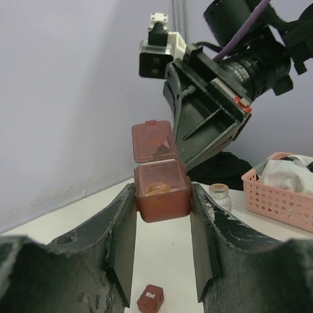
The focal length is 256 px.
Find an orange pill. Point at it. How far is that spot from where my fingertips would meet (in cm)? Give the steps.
Where the fingertips would meet: at (164, 189), depth: about 14.9 cm
Orange pill: at (159, 188), depth: about 12.8 cm
Ahead = object depth - fingertip depth = 12.8 - 14.9 = -2.1 cm
Right of the fingertips: about -0.2 cm
Down from the fingertips: about -0.3 cm
Total distance = sqrt(ahead^2 + right^2 + down^2) = sqrt((-2.1)^2 + (-0.2)^2 + (-0.3)^2) = 2.1 cm
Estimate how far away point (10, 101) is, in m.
0.591
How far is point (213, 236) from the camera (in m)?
0.079
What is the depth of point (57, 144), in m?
0.691
